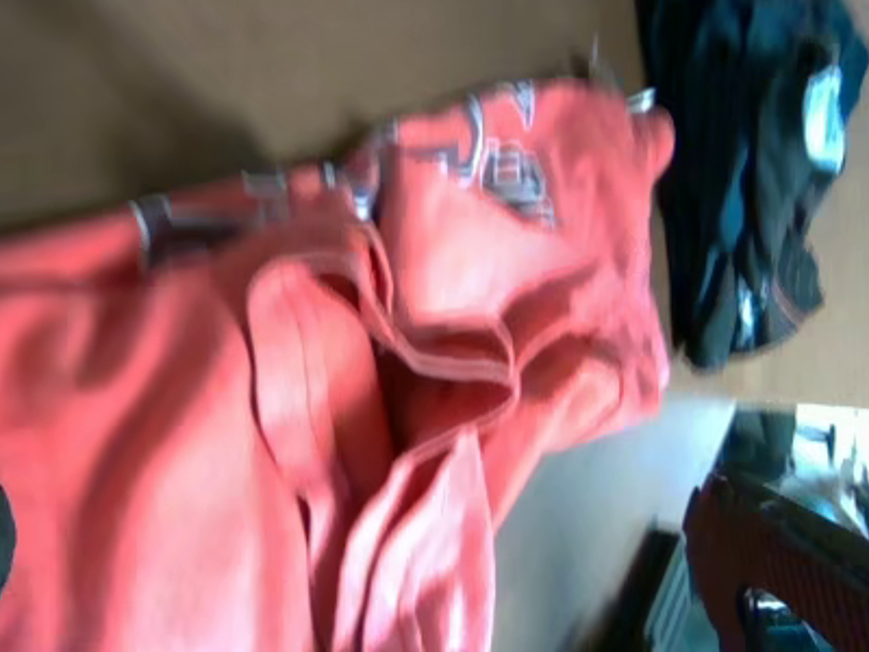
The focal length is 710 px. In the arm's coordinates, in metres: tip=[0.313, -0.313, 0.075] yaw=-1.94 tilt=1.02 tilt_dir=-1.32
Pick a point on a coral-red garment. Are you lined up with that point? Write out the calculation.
Coral-red garment: at (261, 372)
Where the gripper would land if it went straight down: (92, 452)
Gap right in the picture ≈ 0.031 m
Gap up in the picture ≈ 0.013 m
Picture right, in the arm's axes = (cos(yaw), sin(yaw)) = (cos(-1.94), sin(-1.94)) = (-0.361, -0.933)
Picture up, in the arm's axes = (-sin(yaw), cos(yaw)) = (0.933, -0.361)
Move = gap right × picture right + gap up × picture up = 0.031 × (-0.361, -0.933) + 0.013 × (0.933, -0.361) = (0.001, -0.034) m
Goal = tip + move = (0.313, -0.313) + (0.001, -0.034) = (0.314, -0.347) m
Length of the move = √(0.001² + (-0.034)²) = 0.034 m
Lined up (within 0.02 m)? 0.034 ≥ 0.02, so no
